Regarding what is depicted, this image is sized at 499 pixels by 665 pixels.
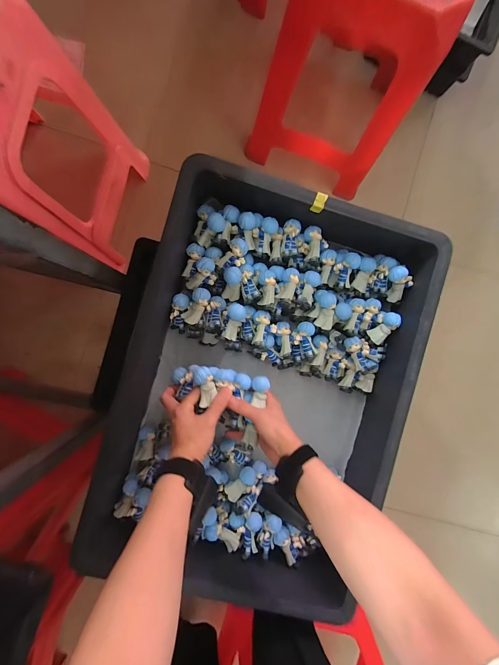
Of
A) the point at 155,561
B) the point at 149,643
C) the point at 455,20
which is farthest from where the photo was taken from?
the point at 455,20

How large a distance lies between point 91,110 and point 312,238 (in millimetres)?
501

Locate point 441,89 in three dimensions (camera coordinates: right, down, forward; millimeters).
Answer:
(584, -740, 873)

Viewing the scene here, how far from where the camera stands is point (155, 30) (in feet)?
2.649

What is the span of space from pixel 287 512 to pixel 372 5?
78.6 centimetres

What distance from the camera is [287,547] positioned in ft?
1.527

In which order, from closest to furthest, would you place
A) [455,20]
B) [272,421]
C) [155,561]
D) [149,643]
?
[149,643]
[155,561]
[272,421]
[455,20]

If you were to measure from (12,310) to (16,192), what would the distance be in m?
0.473

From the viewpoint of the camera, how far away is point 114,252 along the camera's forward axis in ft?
2.400

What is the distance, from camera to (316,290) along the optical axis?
48.7 cm

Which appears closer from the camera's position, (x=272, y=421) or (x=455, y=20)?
(x=272, y=421)

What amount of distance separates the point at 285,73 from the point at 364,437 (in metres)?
0.727

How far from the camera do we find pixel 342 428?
51.7cm

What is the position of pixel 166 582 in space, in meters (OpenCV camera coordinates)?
(-0.074, 0.222, 0.255)

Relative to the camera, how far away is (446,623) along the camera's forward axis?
0.234 meters

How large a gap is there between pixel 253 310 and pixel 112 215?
0.472m

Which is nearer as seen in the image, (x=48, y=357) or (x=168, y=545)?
(x=168, y=545)

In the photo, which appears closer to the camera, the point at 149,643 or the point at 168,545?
the point at 149,643

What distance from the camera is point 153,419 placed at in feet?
1.654

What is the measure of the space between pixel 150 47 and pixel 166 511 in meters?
1.114

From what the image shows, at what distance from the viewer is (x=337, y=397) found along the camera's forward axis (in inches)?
20.38

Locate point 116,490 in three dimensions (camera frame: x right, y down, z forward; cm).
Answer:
(-20.6, 24.5, 44.3)

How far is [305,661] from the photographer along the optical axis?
0.388 m
